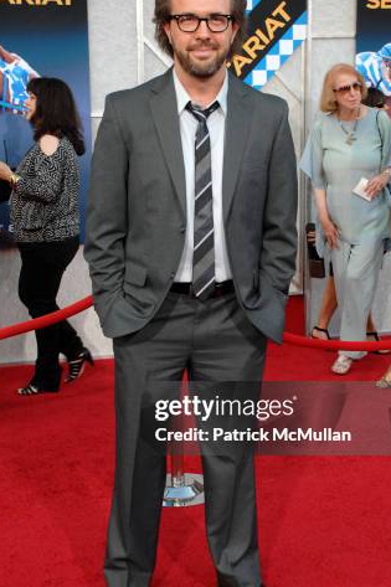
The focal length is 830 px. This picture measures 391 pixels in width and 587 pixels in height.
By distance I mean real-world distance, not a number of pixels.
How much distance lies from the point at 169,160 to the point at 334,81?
2896mm

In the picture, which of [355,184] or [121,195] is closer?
[121,195]

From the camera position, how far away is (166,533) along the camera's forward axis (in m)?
2.96

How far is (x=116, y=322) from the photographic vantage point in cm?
220

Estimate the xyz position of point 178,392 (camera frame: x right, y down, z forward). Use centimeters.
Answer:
(-5, 28, 230)

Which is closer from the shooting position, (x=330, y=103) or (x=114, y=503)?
(x=114, y=503)

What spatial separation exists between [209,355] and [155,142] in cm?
59

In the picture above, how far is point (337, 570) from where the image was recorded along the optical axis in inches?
106

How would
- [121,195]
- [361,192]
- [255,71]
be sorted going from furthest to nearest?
[255,71], [361,192], [121,195]

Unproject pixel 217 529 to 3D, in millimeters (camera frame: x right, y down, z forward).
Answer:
(64, 679, 2382)

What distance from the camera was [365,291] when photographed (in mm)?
4887

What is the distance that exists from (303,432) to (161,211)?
2.10m

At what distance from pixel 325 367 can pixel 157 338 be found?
117 inches

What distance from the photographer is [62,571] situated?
2.71m

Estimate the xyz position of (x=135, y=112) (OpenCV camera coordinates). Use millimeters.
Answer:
(-154, -468, 2132)

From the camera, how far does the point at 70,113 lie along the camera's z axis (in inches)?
174

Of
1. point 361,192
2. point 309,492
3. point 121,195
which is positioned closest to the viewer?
point 121,195

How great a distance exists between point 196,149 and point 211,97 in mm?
157

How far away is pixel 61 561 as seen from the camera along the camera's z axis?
2777mm

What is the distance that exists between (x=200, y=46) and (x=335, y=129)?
9.66ft

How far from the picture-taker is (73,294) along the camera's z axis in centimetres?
518

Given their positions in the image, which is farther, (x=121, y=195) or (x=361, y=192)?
(x=361, y=192)

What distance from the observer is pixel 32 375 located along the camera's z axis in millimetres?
5009
